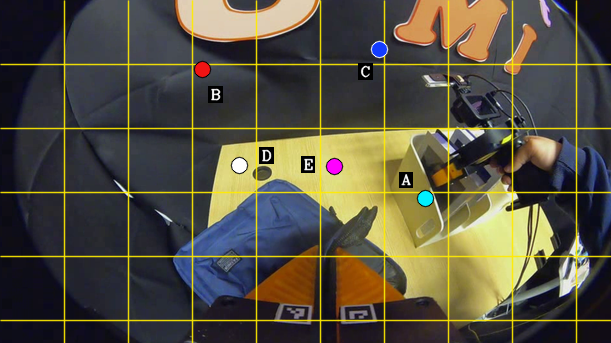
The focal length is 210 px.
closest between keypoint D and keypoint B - keypoint B
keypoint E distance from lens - 22.7 inches
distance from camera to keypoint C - 13.5 inches
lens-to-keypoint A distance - 14.8 inches
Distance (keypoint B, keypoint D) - 12.8 inches
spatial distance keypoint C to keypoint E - 14.5 inches
